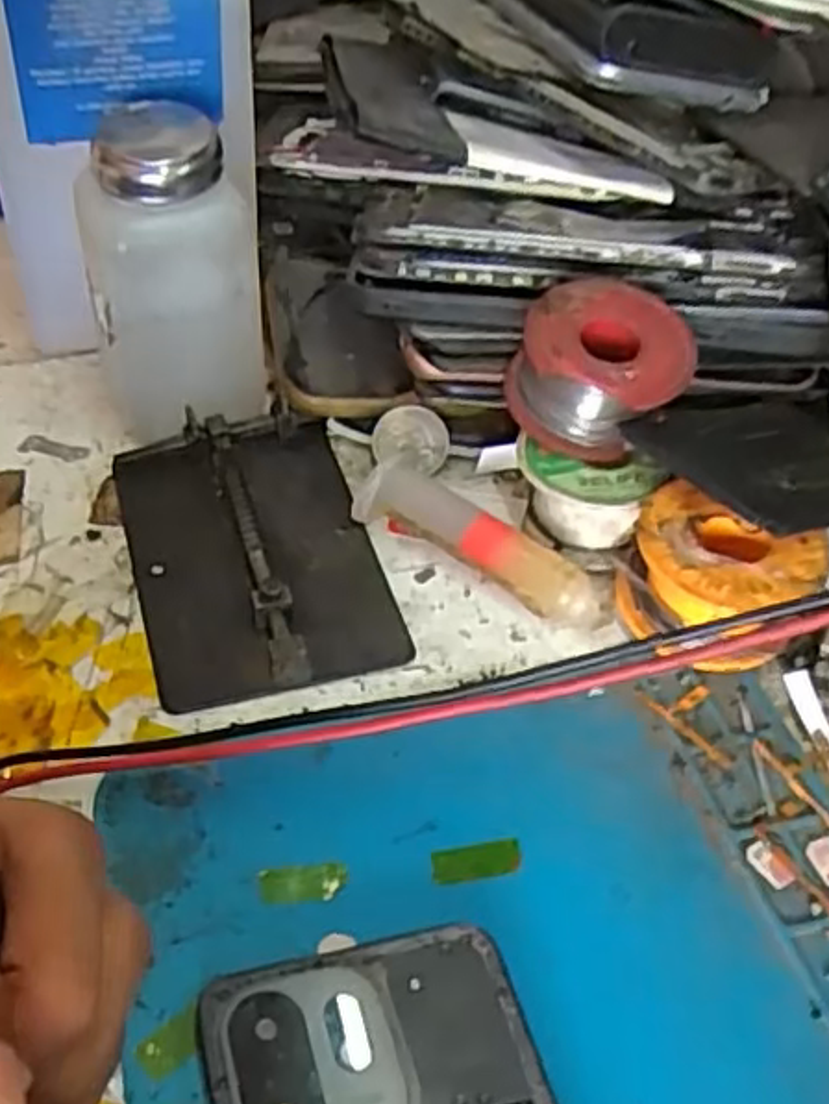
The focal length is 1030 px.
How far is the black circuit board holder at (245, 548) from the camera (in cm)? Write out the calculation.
Opposite edges: (200, 428), (262, 699)
Physical span ≈ 9.2 cm
Span in pixels = √((262 - 200)² + (699 - 428)²) = 278 px
Distance = focal length × physical span / span in pixels = 1030 × 9.2 / 278 = 34.1 cm
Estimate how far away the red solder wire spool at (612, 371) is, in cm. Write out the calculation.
Opposite edges: (506, 374), (695, 372)
Physical span ≈ 6.1 cm
Span in pixels = √((695 - 506)² + (374 - 372)²) = 189 px
Distance = focal length × physical span / span in pixels = 1030 × 6.1 / 189 = 33.2 cm
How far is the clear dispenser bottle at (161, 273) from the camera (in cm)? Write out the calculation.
Opposite edges: (143, 101), (200, 426)
Physical span ≈ 11.4 cm
Span in pixels = √((200 - 143)² + (426 - 101)²) = 330 px
Distance = focal length × physical span / span in pixels = 1030 × 11.4 / 330 = 35.6 cm
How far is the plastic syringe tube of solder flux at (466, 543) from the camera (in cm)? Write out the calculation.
Opposite edges: (365, 482), (602, 616)
Physical span ≈ 8.8 cm
Span in pixels = √((602 - 365)² + (616 - 482)²) = 272 px
Distance = focal length × physical span / span in pixels = 1030 × 8.8 / 272 = 33.3 cm
